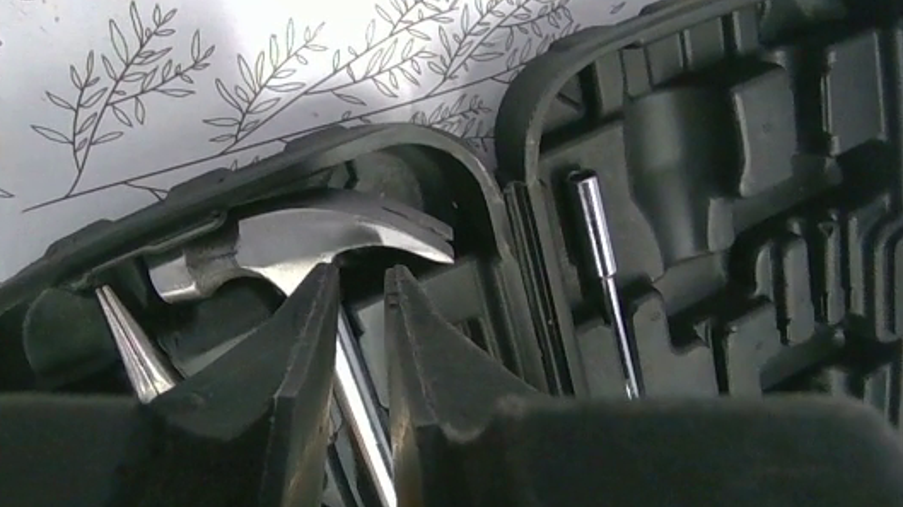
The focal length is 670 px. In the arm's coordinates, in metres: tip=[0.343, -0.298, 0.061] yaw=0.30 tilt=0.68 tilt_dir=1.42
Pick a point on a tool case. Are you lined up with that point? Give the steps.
Tool case: at (739, 116)
Where the gripper would land if lowered straight down: (343, 261)
Offset right in the picture ≈ 0.130 m
Offset up in the picture ≈ 0.027 m
Picture right, in the arm's axes = (cos(yaw), sin(yaw)) = (cos(0.30), sin(0.30)) = (0.955, 0.296)
Picture up, in the arm's axes = (-sin(yaw), cos(yaw)) = (-0.296, 0.955)
Move = offset right × picture right + offset up × picture up = 0.130 × (0.955, 0.296) + 0.027 × (-0.296, 0.955) = (0.116, 0.064) m
New position = tip + move = (0.343, -0.298) + (0.116, 0.064) = (0.459, -0.234) m
Length of the move = √(0.116² + 0.064²) = 0.132 m
Lined up (within 0.02 m)? 0.132 ≥ 0.02, so no
